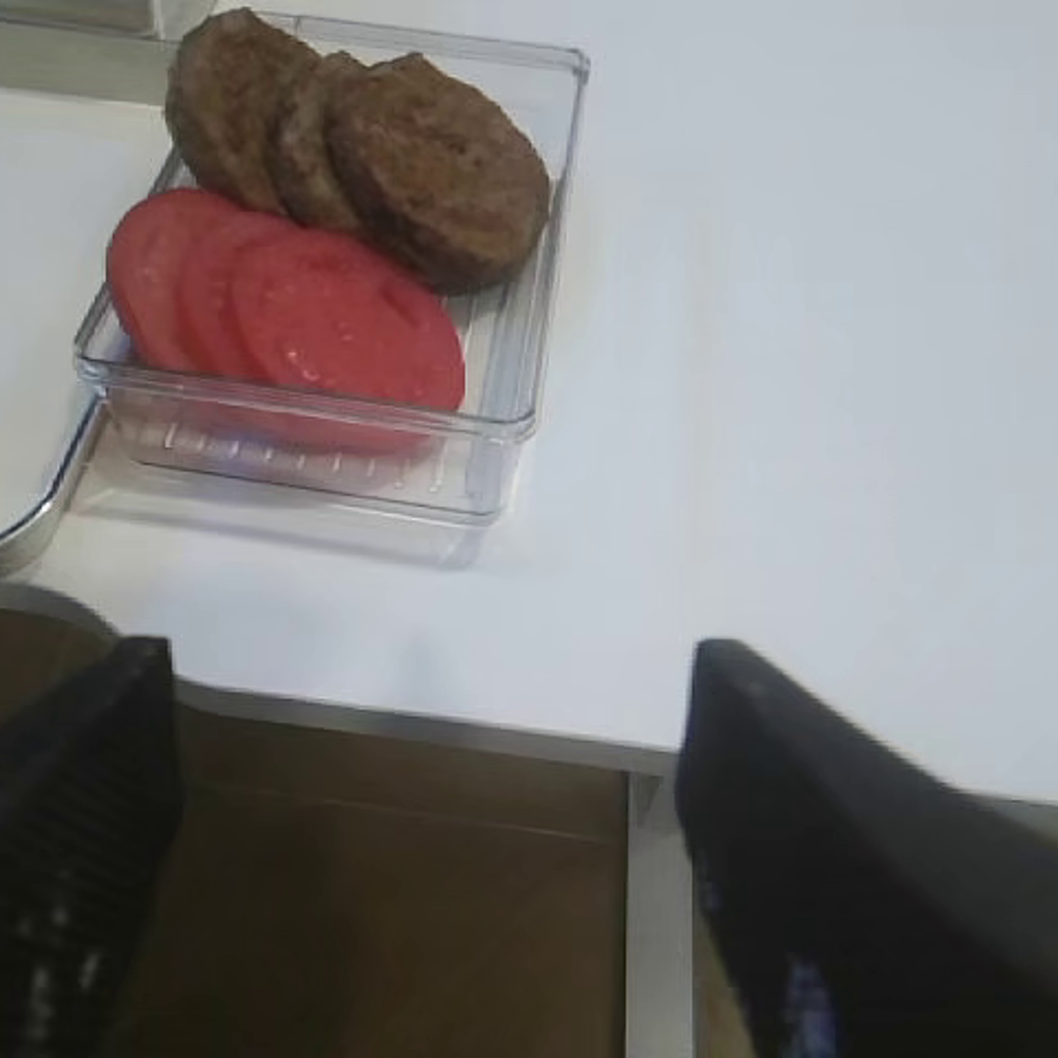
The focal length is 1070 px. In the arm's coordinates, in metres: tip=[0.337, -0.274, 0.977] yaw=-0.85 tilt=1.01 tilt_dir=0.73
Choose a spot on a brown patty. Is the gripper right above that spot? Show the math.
Brown patty: pixel (305, 177)
Going straight down, the gripper lands at: (429, 1015)
Error right in the picture ≈ -0.043 m
Error up in the picture ≈ 0.247 m
Picture right, in the arm's axes = (cos(yaw), sin(yaw)) = (cos(-0.85), sin(-0.85)) = (0.660, -0.751)
Picture up, in the arm's axes = (-sin(yaw), cos(yaw)) = (0.751, 0.660)
Move = error right × picture right + error up × picture up = -0.043 × (0.660, -0.751) + 0.247 × (0.751, 0.660) = (0.157, 0.195) m
Goal = tip + move = (0.337, -0.274) + (0.157, 0.195) = (0.494, -0.079) m
Distance to move = √(0.157² + 0.195²) = 0.250 m
Lined up (within 0.02 m)? 0.250 ≥ 0.02, so no
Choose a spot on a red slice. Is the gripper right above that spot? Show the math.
Red slice: pixel (153, 241)
Going straight down, the gripper lands at: (429, 1015)
Error right in the picture ≈ -0.085 m
Error up in the picture ≈ 0.204 m
Picture right, in the arm's axes = (cos(yaw), sin(yaw)) = (cos(-0.85), sin(-0.85)) = (0.660, -0.751)
Picture up, in the arm's axes = (-sin(yaw), cos(yaw)) = (0.751, 0.660)
Move = error right × picture right + error up × picture up = -0.085 × (0.660, -0.751) + 0.204 × (0.751, 0.660) = (0.097, 0.198) m
Goal = tip + move = (0.337, -0.274) + (0.097, 0.198) = (0.434, -0.076) m
Distance to move = √(0.097² + 0.198²) = 0.220 m
Lined up (within 0.02 m)? 0.220 ≥ 0.02, so no
